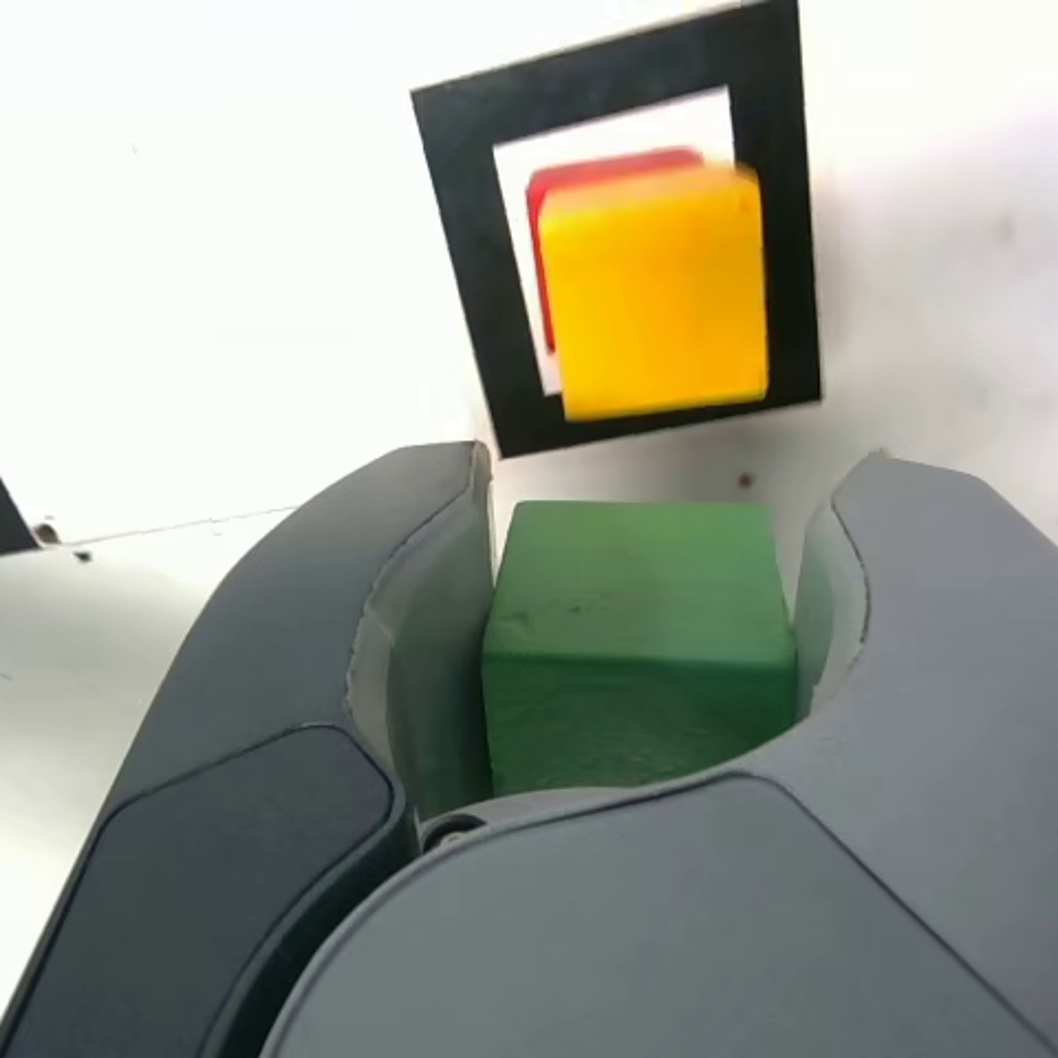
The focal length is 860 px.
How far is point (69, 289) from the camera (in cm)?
25.9
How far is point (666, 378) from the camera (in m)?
0.168
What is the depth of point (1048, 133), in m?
0.214
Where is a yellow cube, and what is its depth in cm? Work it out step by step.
Location: (653, 258)
Endpoints: (550, 304), (763, 279)
Size in the image = √((763 - 550)² + (304 - 279)²) = 214 px
Real size ≈ 3.9 cm
Depth = focal length · real size / size in the image = 860 · 3.9 / 214 = 15.7 cm
